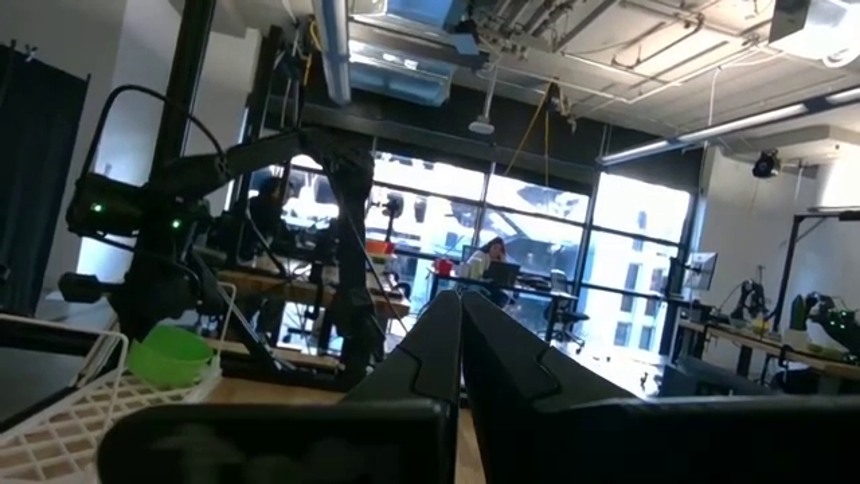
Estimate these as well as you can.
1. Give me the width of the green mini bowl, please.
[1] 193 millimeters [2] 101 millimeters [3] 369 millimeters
[2]
